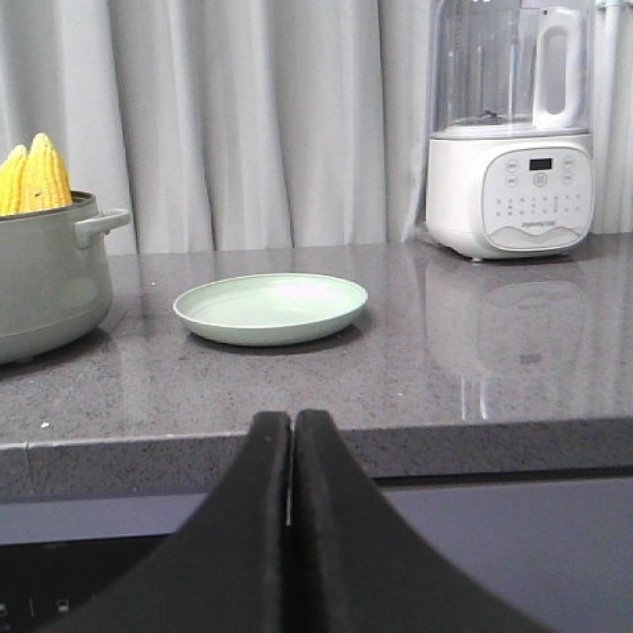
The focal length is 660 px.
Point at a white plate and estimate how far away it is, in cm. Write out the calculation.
Location: (277, 309)
Endpoints: (173, 309), (361, 309)
Span in the image = 361 - 173 = 188 px
Real span ≈ 18.5 cm
Distance = focal length * real span / span in the image = 660 * 18.5 / 188 = 64.9 cm
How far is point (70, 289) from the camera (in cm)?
58.2
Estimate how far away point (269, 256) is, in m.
0.98
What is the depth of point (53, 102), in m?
0.99
